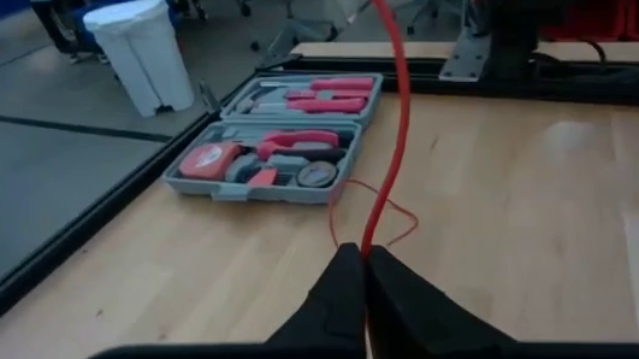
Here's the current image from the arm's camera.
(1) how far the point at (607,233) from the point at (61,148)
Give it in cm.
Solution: ~280.0 centimetres
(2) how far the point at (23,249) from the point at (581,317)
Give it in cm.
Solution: ~206.6 centimetres
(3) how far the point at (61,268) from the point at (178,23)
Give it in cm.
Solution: ~448.8 centimetres
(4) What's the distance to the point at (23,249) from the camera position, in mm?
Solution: It's 1698 millimetres away.
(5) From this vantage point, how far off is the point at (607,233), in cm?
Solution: It's 29.7 centimetres away.
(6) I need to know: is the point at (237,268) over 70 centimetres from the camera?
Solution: nope
